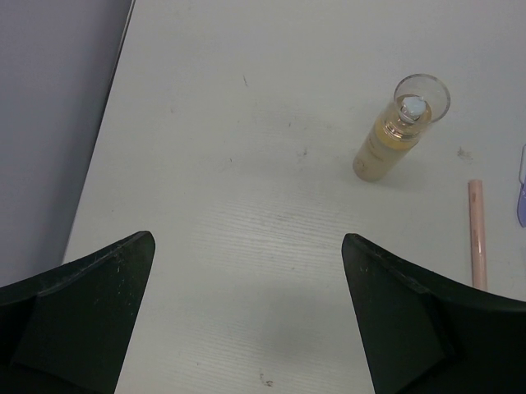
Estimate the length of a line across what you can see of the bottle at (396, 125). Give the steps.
Real size ~ 4.0 cm
Edge pixels: (382, 112), (415, 144)
Apparent size = sqrt((415 - 382)**2 + (144 - 112)**2) = 46 px
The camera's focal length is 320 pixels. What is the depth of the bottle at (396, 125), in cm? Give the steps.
Distance from the camera = focal length * real size / apparent size = 320 * 4.0 / 46 = 27.8 cm
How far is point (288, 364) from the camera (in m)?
0.358
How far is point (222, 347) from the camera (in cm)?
36.9
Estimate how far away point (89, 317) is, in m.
0.094
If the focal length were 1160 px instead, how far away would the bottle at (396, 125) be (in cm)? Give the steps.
Distance from the camera = focal length * real size / apparent size = 1160 * 4.0 / 46 = 100.9 cm
